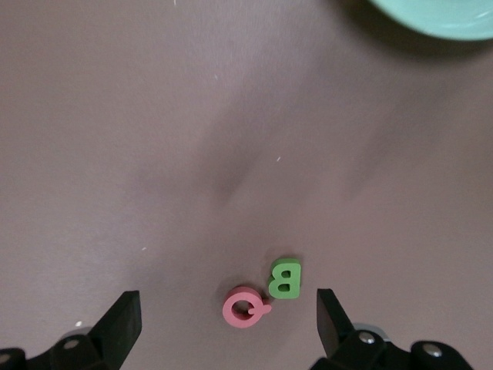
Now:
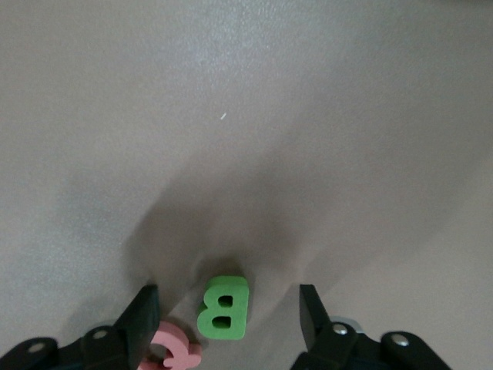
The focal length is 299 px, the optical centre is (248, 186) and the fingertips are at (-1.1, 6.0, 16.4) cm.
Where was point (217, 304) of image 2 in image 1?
[280, 276]
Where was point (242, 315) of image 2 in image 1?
[297, 283]
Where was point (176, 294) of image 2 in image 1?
[252, 269]
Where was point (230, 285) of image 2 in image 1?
[289, 264]
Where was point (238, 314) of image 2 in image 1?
[294, 282]
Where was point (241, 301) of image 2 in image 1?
[296, 274]
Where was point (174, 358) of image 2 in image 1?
[254, 308]
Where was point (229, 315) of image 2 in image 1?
[288, 283]
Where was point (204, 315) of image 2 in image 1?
[272, 284]
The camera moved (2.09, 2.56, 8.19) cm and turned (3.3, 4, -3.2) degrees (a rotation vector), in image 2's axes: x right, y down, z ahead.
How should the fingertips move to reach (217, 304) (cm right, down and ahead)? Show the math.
In image 1: (280, 276)
Lens distortion: small
Corrected for the turn = (280, 276) rotated by (-3.3, -4, 3.2) degrees = (254, 296)
Disparity in x = 254 − 217 = 37 px
Pixels from centre = 254 − 248 = 6 px
Depth = (focal length × move right − pixels from centre × move ahead) ÷ disparity = (299 × 2.09 − 6 × 8.19) ÷ 37 = (624.91 − 49.14) ÷ 37 = 575.77 ÷ 37 = 15.6 cm
Right of the camera = (x − centre x) × depth ÷ focal length = (217 − 248) × 15.6 ÷ 299 = -1.6 cm
Down from the camera = (y − centre y) × depth ÷ focal length = (304 − 186) × 15.6 ÷ 299 = 6.2 cm
From the fingertips = (right, down, depth) − fingertips = (-1.6, 6.2, 15.6) − (-1.1, 6.0, 16.4) = (-0.5, 0.2, -0.8) cm
Between the fingers? yes
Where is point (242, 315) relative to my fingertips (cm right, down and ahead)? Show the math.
In image 1: (297, 283)
Lens distortion: small
Corrected for the turn = (297, 283) rotated by (-3.3, -4, 3.2) degrees = (271, 304)
Disparity in x = 271 − 242 = 29 px
Pixels from centre = 271 − 248 = 23 px
Depth = (focal length × move right − pixels from centre × move ahead) ÷ disparity = (299 × 2.09 − 23 × 8.19) ÷ 29 = (624.91 − 188.37) ÷ 29 = 436.54 ÷ 29 = 15.1 cm
Right of the camera = (x − centre x) × depth ÷ focal length = (242 − 248) × 15.1 ÷ 299 = -0.3 cm
Down from the camera = (y − centre y) × depth ÷ focal length = (315 − 186) × 15.1 ÷ 299 = 6.5 cm
From the fingertips = (right, down, depth) − fingertips = (-0.3, 6.5, 15.1) − (-1.1, 6.0, 16.4) = (0.8, 0.5, -1.3) cm
Between the fingers? yes
